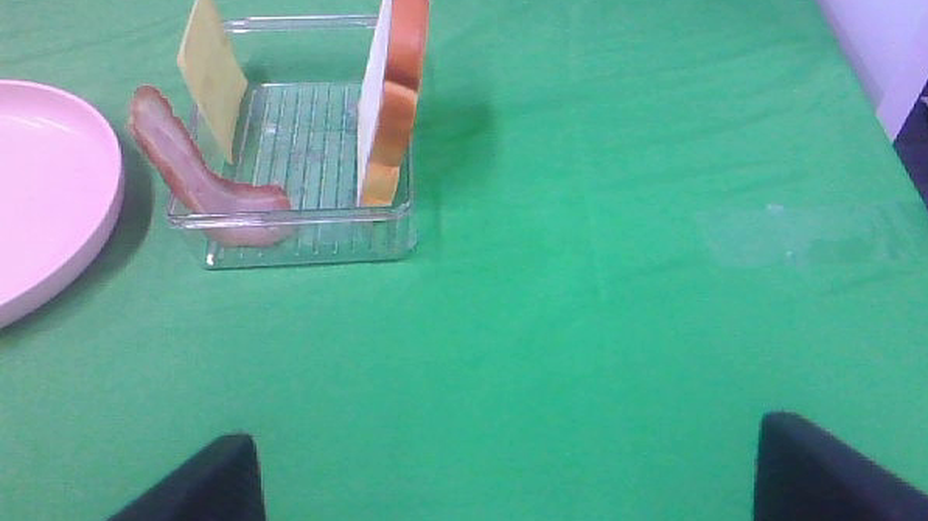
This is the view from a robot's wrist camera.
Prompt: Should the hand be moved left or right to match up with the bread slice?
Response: Left

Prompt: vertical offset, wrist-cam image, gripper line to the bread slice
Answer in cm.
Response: 2.3 cm up

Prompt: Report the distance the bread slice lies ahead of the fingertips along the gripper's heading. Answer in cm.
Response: 31.1 cm

